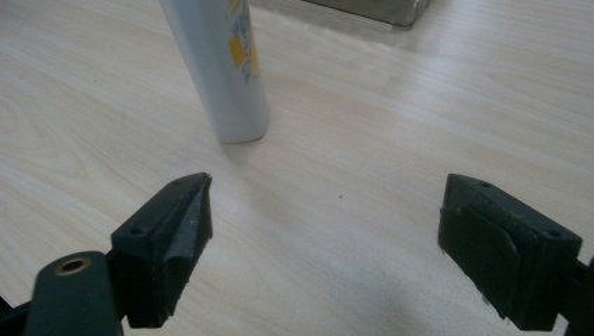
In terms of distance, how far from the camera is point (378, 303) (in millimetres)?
130

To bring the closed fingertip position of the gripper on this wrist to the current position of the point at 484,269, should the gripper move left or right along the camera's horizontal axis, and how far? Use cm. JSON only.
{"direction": "right", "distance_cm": 3.9}

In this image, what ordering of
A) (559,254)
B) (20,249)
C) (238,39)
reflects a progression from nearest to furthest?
(559,254)
(238,39)
(20,249)

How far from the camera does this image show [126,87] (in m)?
0.22

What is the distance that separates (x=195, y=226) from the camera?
3.25 inches

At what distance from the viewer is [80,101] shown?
215mm

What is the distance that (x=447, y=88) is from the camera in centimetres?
20.2

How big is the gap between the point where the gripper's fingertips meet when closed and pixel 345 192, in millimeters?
52

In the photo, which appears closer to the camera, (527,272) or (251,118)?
(527,272)

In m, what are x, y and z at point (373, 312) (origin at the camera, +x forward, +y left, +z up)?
(0.128, -0.033, -0.062)

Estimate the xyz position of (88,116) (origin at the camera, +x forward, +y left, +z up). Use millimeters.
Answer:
(206, 141, 35)

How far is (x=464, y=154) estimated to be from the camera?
0.562ft

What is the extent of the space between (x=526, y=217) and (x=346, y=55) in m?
0.19

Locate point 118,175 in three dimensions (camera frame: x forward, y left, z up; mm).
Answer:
(176, 103, -5)

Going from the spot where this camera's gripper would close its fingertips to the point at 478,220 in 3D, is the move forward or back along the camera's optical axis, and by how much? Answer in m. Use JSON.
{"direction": "back", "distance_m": 0.035}

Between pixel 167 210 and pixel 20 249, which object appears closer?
pixel 167 210

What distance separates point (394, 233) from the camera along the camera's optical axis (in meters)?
0.15

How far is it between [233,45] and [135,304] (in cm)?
10.6

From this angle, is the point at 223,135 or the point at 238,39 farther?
the point at 223,135

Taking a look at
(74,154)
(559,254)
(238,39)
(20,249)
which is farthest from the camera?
(74,154)

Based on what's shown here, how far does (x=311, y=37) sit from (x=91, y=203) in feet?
0.63

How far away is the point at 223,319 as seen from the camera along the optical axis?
13.0 centimetres

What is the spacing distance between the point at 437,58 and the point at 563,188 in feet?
0.38

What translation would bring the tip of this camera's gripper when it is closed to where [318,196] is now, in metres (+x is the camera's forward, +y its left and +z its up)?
(0.049, -0.003, -0.009)

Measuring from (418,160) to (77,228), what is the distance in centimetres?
18.7

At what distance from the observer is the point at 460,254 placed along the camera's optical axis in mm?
86

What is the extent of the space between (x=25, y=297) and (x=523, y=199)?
0.24 metres
